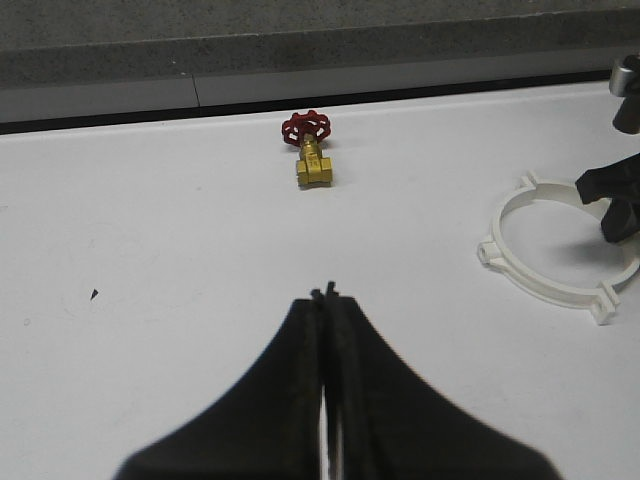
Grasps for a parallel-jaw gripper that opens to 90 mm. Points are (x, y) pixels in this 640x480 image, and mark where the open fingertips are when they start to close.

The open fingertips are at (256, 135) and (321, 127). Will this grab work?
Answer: No

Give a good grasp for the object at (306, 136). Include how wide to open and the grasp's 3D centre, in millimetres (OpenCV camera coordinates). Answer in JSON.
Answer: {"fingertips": [[288, 159], [329, 152]], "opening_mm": 43, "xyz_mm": [-12, -63, 499]}

